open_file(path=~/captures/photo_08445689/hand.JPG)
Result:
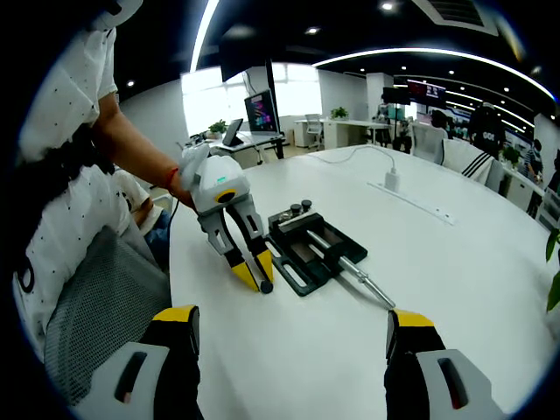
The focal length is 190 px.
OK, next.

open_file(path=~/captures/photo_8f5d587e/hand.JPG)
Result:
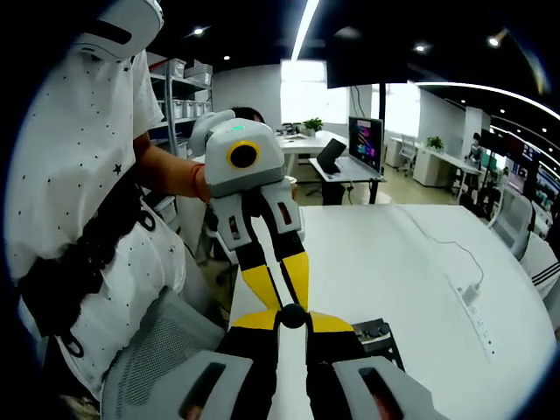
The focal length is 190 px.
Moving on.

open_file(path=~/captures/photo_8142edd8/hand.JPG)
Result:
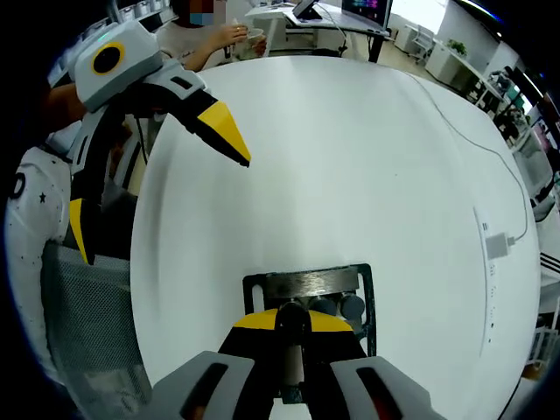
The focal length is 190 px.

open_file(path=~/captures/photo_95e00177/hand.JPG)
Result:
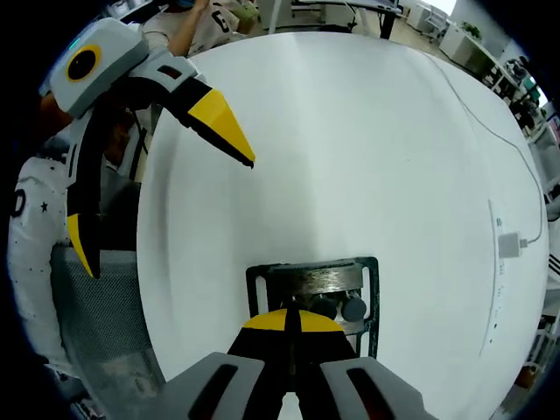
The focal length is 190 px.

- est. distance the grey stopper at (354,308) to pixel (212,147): 9in.
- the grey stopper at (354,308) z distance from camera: 5in.
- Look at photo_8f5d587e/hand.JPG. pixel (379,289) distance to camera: 15in.
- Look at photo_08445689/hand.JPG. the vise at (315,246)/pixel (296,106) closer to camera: The vise at (315,246).
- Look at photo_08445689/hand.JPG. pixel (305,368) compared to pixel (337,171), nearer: Pixel (305,368).
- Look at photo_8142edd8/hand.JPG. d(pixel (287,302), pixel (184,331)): 6in.
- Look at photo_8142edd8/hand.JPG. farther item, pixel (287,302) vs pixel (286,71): Pixel (286,71).
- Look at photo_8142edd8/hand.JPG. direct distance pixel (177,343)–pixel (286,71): 20in.
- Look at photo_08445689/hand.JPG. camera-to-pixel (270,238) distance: 13in.
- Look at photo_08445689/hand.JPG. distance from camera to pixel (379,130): 130in.
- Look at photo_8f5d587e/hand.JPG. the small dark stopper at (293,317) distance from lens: 5in.
